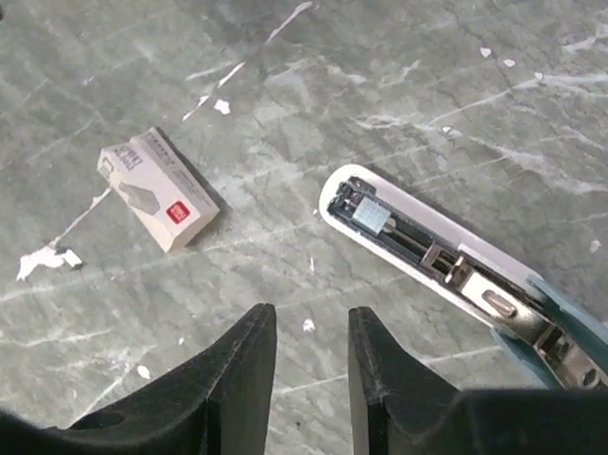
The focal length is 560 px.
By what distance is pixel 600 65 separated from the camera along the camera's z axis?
222 millimetres

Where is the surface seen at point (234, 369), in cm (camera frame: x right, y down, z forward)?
(-1.2, 2.5, 9.7)

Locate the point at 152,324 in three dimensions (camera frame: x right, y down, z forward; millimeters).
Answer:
(-77, 50, 291)

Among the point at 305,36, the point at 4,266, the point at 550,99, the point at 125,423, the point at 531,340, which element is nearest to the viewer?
the point at 125,423

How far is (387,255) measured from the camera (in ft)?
0.763

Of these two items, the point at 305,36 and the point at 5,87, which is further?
the point at 5,87

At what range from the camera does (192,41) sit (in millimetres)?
274

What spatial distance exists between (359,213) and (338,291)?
0.047 m

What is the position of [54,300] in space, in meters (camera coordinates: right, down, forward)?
(-0.134, 0.040, 0.308)

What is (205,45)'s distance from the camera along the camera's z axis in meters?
0.272

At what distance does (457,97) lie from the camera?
0.240 m

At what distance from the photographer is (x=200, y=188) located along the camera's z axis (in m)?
0.273

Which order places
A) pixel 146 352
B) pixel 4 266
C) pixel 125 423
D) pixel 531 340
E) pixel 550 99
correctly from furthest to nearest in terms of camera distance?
pixel 4 266 → pixel 146 352 → pixel 550 99 → pixel 531 340 → pixel 125 423

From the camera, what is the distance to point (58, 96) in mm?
298

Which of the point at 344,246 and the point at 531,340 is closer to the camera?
the point at 531,340

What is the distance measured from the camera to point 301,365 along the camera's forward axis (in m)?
0.269

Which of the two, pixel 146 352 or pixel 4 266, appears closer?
pixel 146 352

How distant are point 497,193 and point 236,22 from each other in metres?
0.143

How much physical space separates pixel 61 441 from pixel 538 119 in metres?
0.231

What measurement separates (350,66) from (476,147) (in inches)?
2.63

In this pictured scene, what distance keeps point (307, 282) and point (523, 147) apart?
0.113 m

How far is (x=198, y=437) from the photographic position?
0.070 meters

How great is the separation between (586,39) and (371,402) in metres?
0.205
